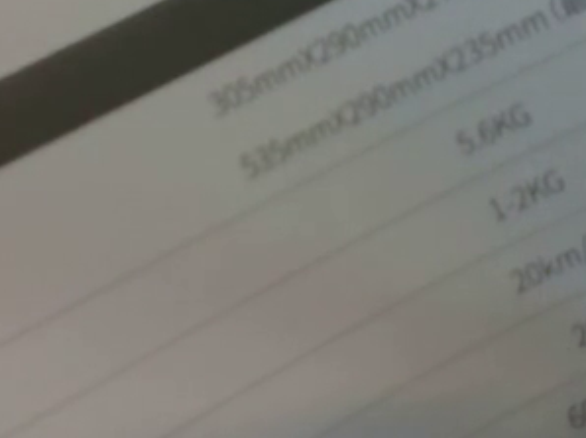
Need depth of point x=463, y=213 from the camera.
0.127 m
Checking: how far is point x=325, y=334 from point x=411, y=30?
0.033 m
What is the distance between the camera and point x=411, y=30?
0.125 m
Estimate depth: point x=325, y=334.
0.126 m
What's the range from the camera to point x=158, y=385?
0.123 m
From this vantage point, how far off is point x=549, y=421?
0.131 m
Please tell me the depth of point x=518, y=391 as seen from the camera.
0.130 m
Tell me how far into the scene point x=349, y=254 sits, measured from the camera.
0.125 m
